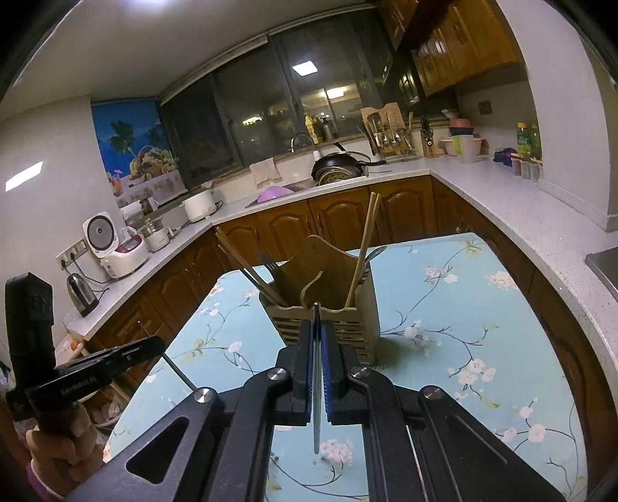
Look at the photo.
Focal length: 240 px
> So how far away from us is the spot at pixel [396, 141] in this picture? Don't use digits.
One thousand three hundred forty millimetres
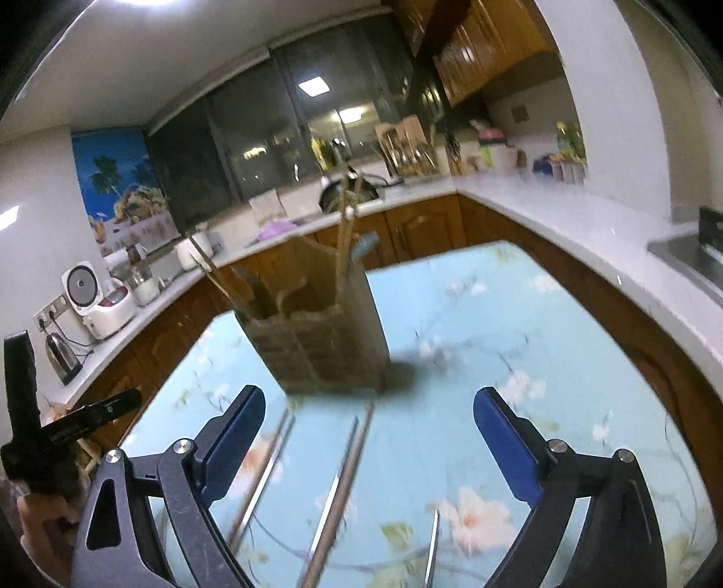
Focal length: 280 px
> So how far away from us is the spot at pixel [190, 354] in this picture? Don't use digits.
Five hundred sixty-four millimetres
